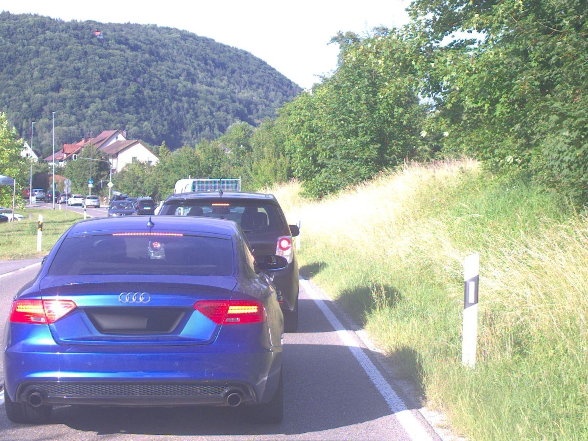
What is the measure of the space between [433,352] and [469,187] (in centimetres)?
2697

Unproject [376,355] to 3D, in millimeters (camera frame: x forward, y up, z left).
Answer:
(12456, -1330, -814)

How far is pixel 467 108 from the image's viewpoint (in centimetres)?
2965

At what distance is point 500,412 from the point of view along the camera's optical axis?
8360mm

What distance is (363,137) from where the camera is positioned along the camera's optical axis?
190 feet

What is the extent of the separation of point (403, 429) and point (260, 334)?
1.43 metres

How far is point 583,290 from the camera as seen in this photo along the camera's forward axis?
12.9 m

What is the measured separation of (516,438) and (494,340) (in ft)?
12.7

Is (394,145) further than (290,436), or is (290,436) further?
(394,145)

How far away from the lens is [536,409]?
8.29 m

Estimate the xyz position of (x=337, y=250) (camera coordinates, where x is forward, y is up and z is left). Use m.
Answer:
(31.05, -0.74, -1.07)

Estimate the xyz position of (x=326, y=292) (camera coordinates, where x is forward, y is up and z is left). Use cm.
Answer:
(2086, -118, -54)

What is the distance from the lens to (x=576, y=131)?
775 inches

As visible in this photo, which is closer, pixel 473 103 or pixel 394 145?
pixel 473 103

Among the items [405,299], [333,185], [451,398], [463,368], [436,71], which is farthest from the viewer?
[333,185]

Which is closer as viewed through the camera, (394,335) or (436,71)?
(394,335)

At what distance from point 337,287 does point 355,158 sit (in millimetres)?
37574

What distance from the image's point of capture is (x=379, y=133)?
58.2 metres

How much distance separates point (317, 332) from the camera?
48.2ft

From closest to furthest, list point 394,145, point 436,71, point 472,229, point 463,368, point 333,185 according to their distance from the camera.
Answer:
point 463,368 < point 472,229 < point 436,71 < point 394,145 < point 333,185

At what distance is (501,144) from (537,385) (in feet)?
57.6

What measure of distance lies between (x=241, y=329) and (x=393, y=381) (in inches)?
135

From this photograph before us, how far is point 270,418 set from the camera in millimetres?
7881
